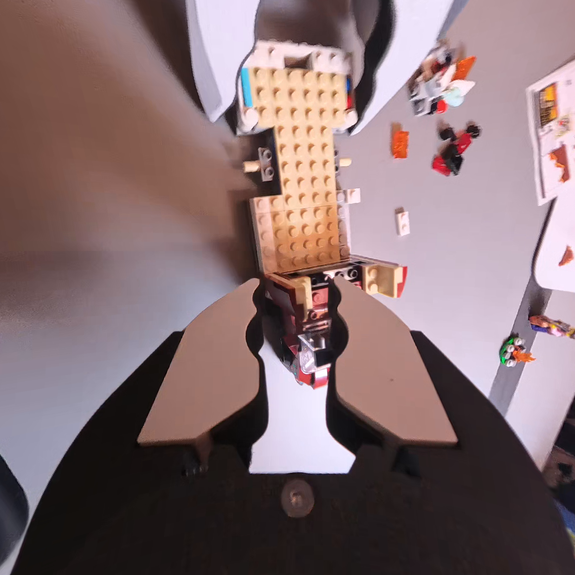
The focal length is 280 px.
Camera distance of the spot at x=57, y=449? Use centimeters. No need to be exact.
16 centimeters.
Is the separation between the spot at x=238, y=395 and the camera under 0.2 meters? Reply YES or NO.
YES.
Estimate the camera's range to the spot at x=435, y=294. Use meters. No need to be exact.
0.23 meters.
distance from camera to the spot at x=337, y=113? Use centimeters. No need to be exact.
15 centimeters.
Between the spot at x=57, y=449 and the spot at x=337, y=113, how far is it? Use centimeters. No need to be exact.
24 centimeters.
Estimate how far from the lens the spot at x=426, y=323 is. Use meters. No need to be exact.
0.24 meters.
